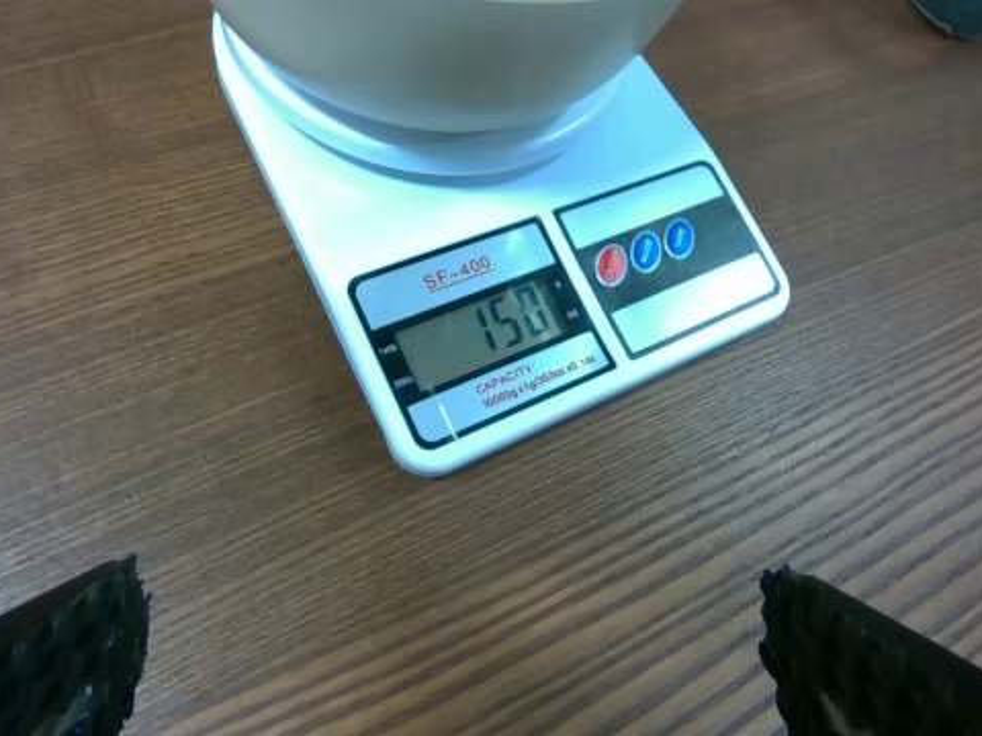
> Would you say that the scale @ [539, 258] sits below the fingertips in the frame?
Nope.
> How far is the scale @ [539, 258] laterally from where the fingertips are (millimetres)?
I'd say 22 mm right.
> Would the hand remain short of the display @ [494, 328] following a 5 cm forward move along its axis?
yep
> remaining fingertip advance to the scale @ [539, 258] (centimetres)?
Looks like 13.5 cm.
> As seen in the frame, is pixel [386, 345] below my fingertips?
Nope.
